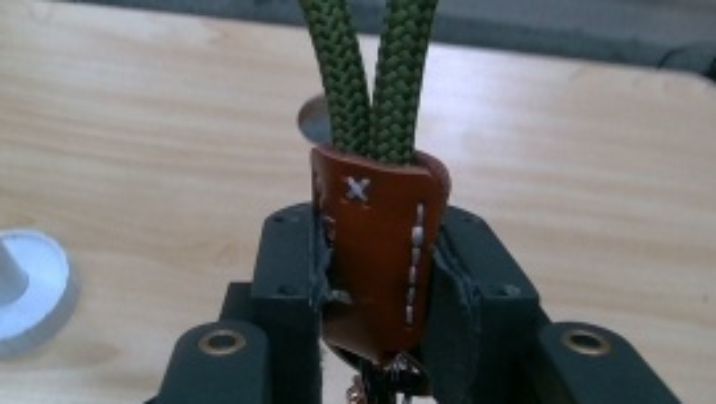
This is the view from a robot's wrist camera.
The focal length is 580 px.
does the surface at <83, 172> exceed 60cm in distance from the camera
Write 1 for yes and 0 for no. 0
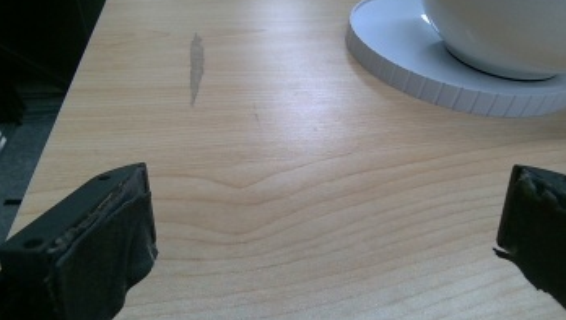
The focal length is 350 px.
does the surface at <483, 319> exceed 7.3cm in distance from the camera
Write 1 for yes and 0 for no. 1
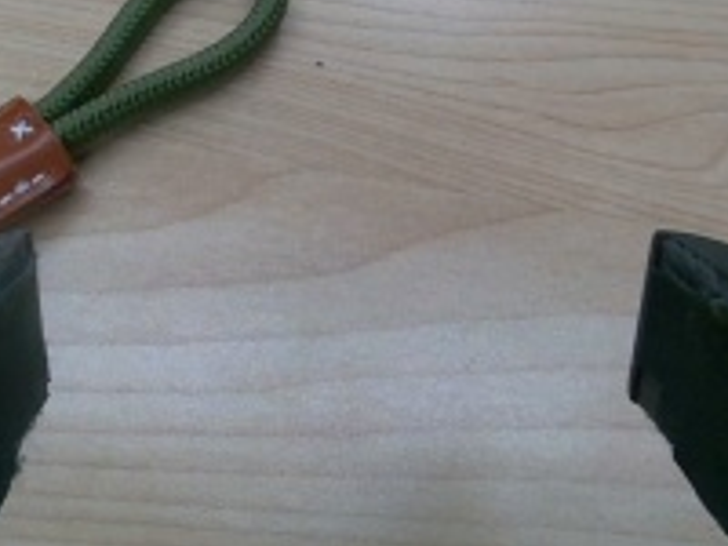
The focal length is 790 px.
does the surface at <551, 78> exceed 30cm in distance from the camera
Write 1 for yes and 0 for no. 0
